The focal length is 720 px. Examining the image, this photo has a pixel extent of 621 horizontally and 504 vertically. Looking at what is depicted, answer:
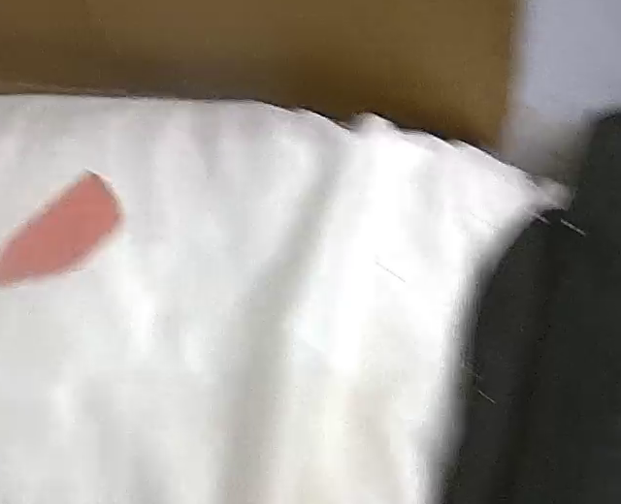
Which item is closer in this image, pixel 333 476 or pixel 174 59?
pixel 333 476

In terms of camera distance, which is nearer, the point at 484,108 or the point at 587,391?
the point at 587,391

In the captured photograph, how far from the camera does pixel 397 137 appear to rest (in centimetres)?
35.0

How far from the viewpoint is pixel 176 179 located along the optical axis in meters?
0.351

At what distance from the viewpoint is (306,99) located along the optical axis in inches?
15.40

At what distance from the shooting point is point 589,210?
0.292m

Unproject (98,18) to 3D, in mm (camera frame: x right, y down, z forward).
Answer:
(-117, -141, 399)

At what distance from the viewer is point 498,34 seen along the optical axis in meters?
0.317

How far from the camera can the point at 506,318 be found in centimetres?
27.4

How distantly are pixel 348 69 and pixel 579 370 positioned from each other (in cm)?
19.5

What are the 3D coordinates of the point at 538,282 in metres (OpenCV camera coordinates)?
(0.091, 0.009, 0.278)

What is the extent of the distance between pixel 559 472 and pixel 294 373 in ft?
0.345

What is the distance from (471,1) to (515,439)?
18.9 cm

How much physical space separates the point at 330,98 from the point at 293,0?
0.198 ft

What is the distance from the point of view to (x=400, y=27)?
337 millimetres

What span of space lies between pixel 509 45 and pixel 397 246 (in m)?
0.112

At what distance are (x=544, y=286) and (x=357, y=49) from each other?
15.4 cm

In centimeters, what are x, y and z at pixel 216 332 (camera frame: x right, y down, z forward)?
(-3.8, 3.3, 29.3)

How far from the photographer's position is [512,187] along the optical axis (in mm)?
334

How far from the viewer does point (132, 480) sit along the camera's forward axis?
255 mm
